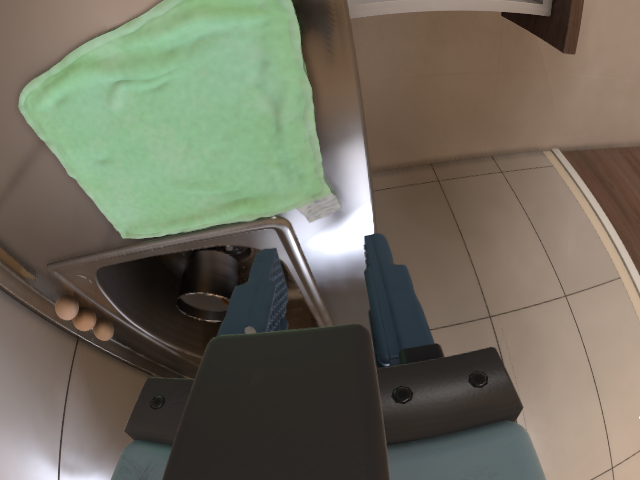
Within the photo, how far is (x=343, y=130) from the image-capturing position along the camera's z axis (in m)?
0.24

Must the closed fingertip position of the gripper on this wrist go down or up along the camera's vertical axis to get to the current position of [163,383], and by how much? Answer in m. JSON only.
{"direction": "down", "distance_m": 0.027}

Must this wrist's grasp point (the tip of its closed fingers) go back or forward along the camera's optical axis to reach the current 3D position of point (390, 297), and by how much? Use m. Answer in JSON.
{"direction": "back", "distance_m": 0.052}

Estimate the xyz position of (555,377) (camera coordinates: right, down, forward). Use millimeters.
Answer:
(689, 403, 682)

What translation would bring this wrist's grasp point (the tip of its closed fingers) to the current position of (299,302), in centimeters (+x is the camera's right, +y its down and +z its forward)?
(-5.6, 15.3, 66.5)

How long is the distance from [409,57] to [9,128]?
105.9 centimetres

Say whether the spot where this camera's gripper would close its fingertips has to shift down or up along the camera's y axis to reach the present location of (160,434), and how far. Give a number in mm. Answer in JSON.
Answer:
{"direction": "down", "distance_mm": 34}

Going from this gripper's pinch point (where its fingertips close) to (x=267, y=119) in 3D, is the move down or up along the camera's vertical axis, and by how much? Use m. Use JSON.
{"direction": "up", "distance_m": 0.102}

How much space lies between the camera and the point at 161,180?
257 mm

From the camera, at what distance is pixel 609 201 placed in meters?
0.98

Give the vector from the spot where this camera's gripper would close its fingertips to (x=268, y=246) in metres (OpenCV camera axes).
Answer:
(-0.060, -0.005, 0.193)

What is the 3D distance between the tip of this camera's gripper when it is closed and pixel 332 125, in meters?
0.13

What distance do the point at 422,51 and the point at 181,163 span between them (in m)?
0.96

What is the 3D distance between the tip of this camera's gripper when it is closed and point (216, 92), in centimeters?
14.4

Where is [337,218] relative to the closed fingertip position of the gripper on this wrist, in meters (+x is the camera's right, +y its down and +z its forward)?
(0.016, -0.034, 0.164)

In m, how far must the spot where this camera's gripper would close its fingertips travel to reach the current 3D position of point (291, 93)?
0.12

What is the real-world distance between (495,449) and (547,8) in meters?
0.36

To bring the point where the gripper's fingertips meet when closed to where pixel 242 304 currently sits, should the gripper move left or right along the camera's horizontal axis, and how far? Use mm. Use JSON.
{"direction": "left", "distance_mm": 31}

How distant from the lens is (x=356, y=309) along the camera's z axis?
50.2 cm

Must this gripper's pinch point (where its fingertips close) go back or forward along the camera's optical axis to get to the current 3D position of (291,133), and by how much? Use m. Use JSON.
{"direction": "forward", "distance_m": 0.072}
